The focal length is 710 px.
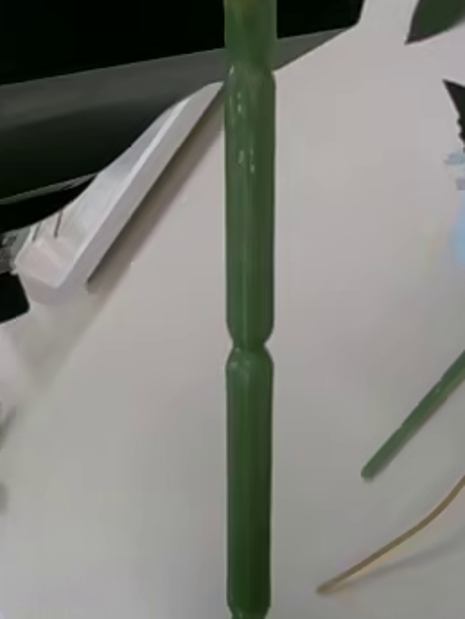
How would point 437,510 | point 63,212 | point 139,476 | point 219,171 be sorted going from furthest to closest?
1. point 63,212
2. point 219,171
3. point 139,476
4. point 437,510

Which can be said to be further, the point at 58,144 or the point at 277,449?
the point at 277,449

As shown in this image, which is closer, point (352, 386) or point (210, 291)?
point (352, 386)

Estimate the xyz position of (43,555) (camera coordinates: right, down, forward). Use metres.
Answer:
(-0.143, 0.187, 0.543)

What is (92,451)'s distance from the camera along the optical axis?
0.560 m

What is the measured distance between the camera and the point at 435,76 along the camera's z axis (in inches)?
19.20

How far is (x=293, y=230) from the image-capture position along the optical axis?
1.696ft

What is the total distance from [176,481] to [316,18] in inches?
15.73

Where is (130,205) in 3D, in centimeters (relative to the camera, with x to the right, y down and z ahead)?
(-9.5, -9.7, 64.8)

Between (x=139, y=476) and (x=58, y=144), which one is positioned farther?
(x=139, y=476)

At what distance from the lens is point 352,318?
1.447 feet

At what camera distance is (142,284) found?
24.42 inches

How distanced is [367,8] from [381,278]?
27.5 centimetres

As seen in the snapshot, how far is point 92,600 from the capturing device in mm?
484

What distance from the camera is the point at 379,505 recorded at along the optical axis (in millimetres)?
373

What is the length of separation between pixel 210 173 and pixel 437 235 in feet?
0.848

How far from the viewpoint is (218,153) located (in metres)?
0.636

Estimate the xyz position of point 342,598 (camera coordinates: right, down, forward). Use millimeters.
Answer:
(55, 144, 364)

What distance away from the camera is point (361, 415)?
0.405 metres

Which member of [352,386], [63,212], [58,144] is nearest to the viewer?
[58,144]

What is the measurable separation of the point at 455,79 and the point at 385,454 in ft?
0.854

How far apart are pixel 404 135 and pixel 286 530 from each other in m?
0.271

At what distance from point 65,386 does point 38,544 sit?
0.138 metres
